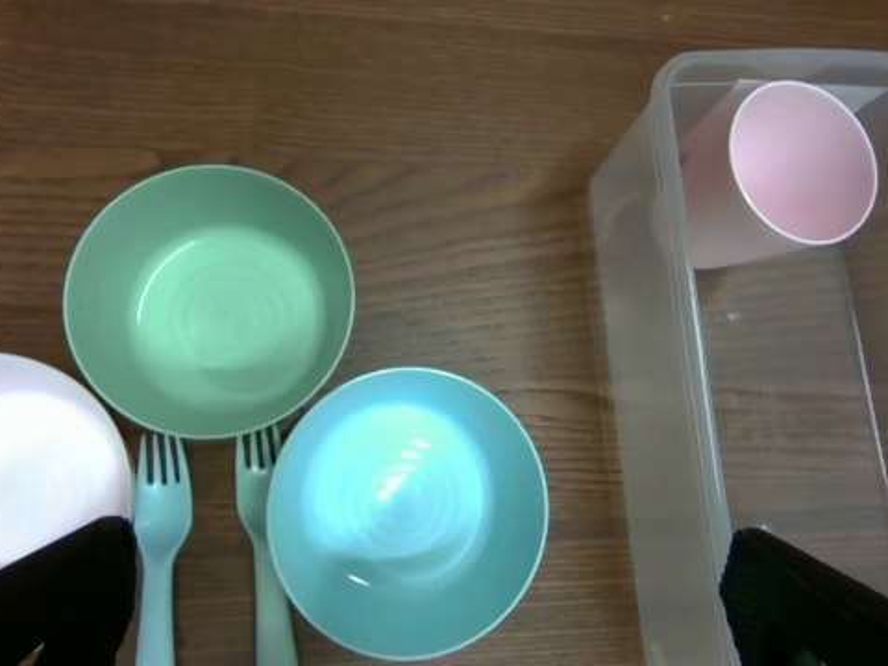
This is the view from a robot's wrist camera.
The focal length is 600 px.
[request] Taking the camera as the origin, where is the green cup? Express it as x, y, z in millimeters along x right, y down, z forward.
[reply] (-110, -19, 298)
